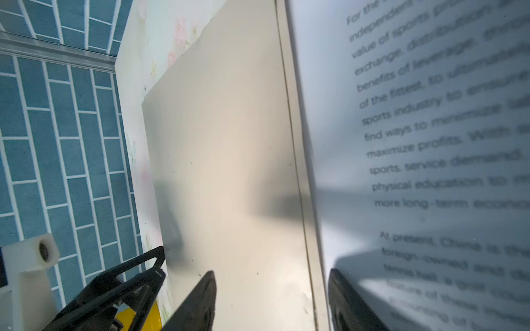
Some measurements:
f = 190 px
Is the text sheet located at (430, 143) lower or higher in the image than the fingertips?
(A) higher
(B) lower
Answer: (A) higher
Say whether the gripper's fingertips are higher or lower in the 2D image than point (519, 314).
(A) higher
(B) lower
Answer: (A) higher
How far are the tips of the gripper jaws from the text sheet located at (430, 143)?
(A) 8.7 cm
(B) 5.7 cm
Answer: (A) 8.7 cm
